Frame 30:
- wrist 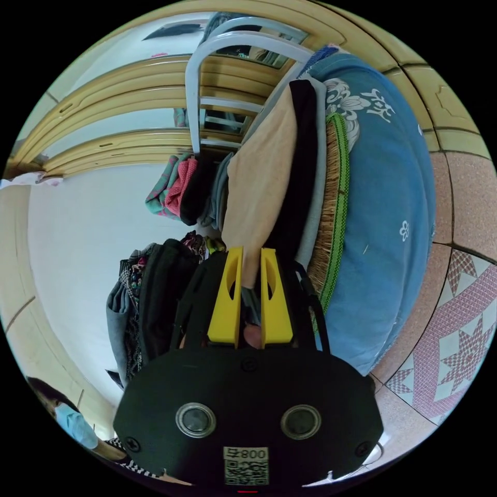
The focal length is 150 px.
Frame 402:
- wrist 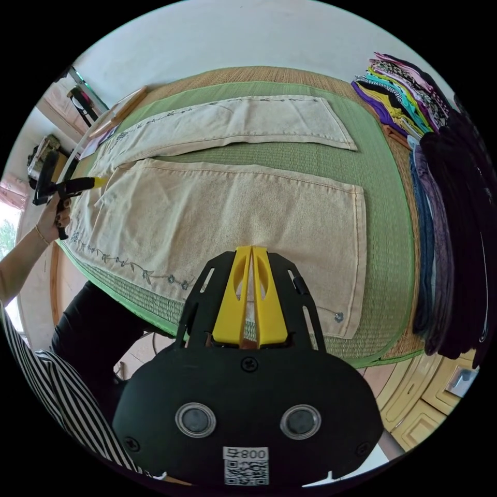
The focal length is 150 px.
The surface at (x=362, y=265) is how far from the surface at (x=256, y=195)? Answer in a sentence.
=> The surface at (x=256, y=195) and the surface at (x=362, y=265) are 19.1 centimeters apart.
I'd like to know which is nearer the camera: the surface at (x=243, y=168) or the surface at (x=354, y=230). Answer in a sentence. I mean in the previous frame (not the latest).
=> When the surface at (x=243, y=168) and the surface at (x=354, y=230) are compared by distance to the camera, the closer is the surface at (x=354, y=230).
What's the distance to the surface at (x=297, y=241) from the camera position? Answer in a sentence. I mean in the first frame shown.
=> In camera coordinates, the surface at (x=297, y=241) has a depth of 20.7 centimeters.
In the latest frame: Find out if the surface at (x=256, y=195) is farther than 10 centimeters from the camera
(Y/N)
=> Y
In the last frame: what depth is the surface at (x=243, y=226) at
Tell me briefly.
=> The depth of the surface at (x=243, y=226) is 21.6 centimeters.
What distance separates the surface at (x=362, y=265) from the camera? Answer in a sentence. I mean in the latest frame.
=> Looking through the camera, the surface at (x=362, y=265) is about 17.7 centimeters away.
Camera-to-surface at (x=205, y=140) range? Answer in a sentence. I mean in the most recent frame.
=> Relative to the camera, the surface at (x=205, y=140) sits at a depth of 27.0 centimeters.
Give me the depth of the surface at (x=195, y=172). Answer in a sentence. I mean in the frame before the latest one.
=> As far as I can tell, the surface at (x=195, y=172) is 63.1 centimeters from the camera.
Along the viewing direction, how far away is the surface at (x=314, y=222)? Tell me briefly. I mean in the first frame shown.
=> The surface at (x=314, y=222) is at a depth of 19.3 centimeters.
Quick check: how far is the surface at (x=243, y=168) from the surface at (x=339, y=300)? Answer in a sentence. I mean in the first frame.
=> Measured point to point, the surface at (x=243, y=168) and the surface at (x=339, y=300) are 34.6 centimeters apart.
